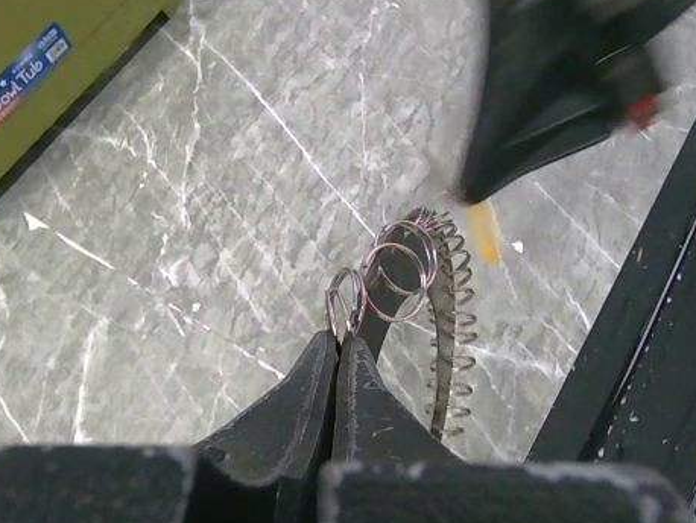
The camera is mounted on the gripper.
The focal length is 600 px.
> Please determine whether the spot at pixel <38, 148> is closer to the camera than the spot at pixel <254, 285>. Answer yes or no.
No.
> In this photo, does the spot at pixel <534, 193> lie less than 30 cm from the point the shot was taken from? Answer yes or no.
No.
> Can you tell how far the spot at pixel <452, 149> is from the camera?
48.2 cm.
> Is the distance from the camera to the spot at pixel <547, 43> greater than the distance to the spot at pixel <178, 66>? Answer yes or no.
No.
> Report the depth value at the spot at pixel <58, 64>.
47.4 cm.
